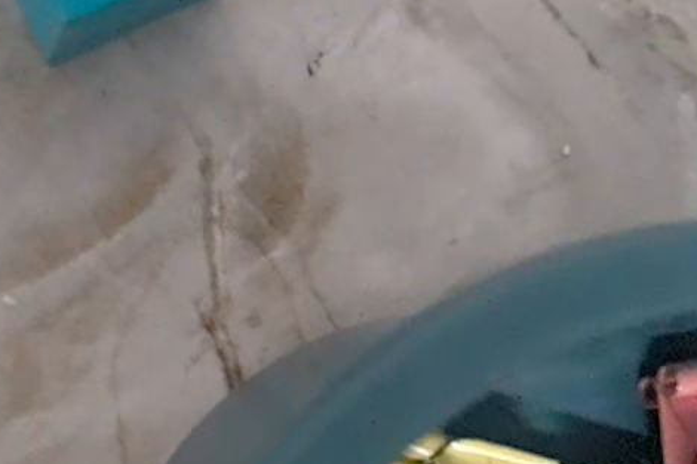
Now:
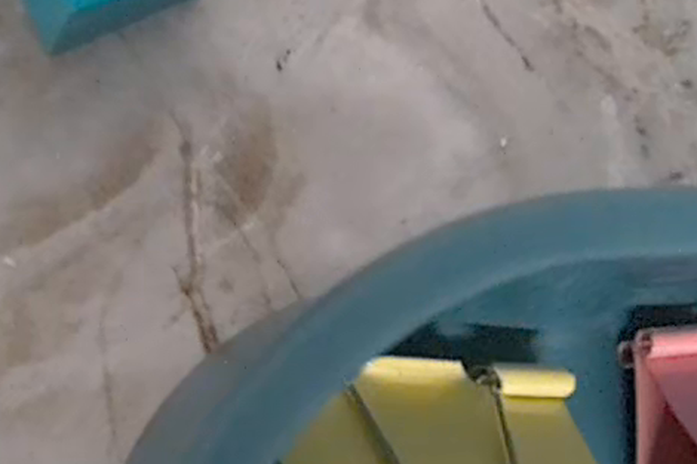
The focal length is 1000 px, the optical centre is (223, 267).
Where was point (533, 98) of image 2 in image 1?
[599, 99]
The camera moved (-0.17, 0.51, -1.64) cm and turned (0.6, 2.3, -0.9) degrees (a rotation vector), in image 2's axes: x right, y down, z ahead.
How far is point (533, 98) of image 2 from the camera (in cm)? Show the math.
In image 1: (599, 99)
Lens distortion: small, but non-square pixels can throw off triangulation
Depth ≈ 15.9 cm
